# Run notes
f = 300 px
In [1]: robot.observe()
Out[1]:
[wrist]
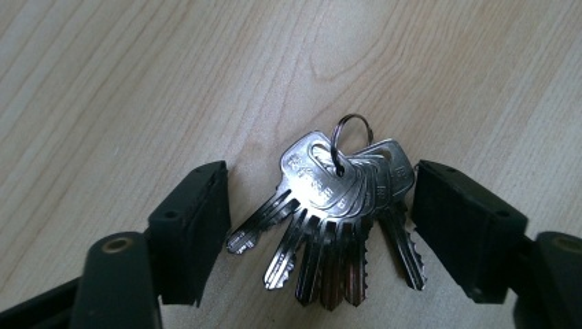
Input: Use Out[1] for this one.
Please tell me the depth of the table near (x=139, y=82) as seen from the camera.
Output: 0.110 metres.
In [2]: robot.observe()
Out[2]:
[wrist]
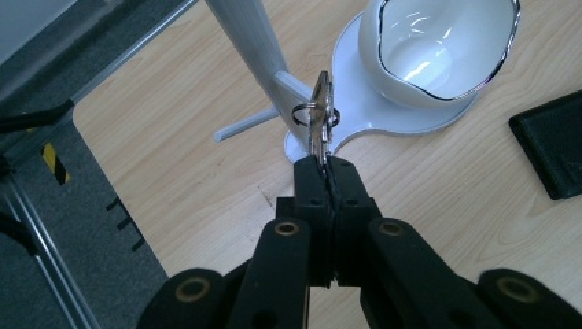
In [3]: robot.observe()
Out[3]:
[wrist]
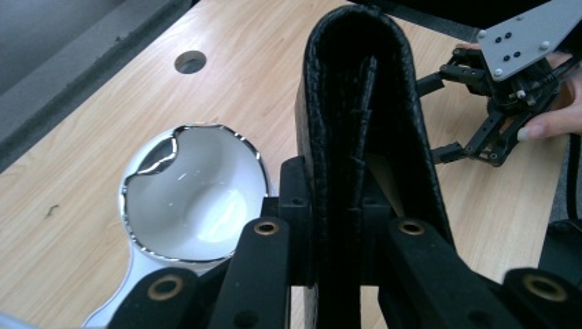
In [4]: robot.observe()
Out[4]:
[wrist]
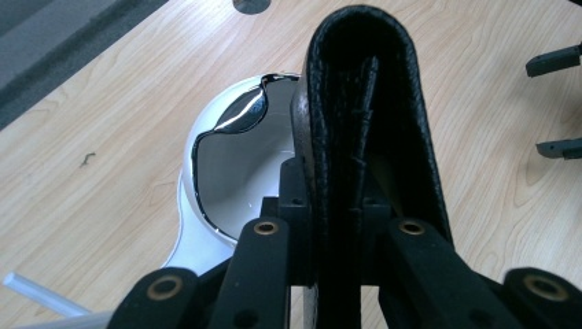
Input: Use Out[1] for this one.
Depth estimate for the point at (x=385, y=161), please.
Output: 0.105 metres.
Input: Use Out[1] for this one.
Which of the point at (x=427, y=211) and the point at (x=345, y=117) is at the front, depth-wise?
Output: The point at (x=427, y=211).
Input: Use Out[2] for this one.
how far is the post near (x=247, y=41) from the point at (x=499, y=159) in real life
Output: 0.305 metres.
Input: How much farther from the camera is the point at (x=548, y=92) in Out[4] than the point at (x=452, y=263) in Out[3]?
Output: 0.269 metres.
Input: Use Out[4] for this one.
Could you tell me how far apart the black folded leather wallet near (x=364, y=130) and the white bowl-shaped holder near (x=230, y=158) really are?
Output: 0.179 metres.
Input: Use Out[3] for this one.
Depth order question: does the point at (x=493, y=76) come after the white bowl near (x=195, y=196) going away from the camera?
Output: Nope.
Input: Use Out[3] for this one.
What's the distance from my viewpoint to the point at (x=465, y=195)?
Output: 0.345 metres.
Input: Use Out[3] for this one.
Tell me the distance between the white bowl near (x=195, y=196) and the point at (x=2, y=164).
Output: 1.170 metres.
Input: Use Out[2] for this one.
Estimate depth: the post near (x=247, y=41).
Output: 0.136 metres.
